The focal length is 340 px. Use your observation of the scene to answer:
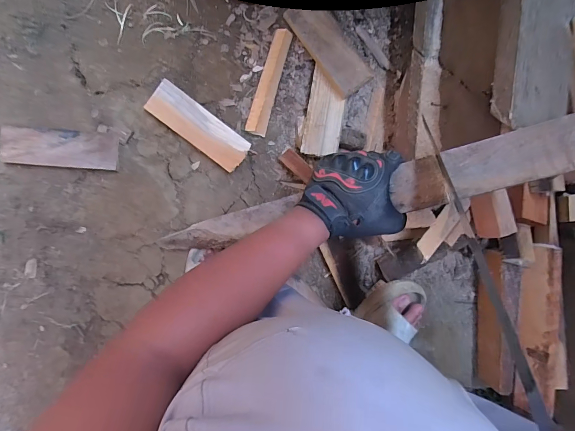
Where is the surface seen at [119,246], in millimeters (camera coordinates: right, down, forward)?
(-287, 52, 577)

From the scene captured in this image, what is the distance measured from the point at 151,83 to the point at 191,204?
212 millimetres

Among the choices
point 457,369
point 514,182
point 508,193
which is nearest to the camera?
point 514,182

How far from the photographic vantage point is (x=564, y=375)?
0.569 m

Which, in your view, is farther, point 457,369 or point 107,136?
point 457,369

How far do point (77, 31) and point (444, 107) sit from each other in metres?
0.594

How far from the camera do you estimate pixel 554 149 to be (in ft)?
1.215

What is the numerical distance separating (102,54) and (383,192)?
50.8 centimetres

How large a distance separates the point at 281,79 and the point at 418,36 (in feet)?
0.738

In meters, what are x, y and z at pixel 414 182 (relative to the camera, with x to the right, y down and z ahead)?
(0.157, -0.041, 0.418)

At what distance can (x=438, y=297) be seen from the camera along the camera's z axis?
641 millimetres

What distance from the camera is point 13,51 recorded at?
21.77 inches

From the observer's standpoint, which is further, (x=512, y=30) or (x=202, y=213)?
(x=202, y=213)

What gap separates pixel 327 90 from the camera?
22.18 inches

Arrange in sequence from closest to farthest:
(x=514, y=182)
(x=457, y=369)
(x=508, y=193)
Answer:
1. (x=514, y=182)
2. (x=508, y=193)
3. (x=457, y=369)

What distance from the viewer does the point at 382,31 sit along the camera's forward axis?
600 mm

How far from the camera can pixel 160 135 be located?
0.572 metres

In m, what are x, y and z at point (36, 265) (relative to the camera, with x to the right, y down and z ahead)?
(-0.416, 0.083, 0.562)

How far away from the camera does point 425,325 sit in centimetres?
64.0

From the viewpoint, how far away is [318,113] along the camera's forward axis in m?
0.565

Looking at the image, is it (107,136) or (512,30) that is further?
(107,136)

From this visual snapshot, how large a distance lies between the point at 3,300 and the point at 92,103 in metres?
0.363

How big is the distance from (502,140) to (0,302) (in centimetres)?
78.9
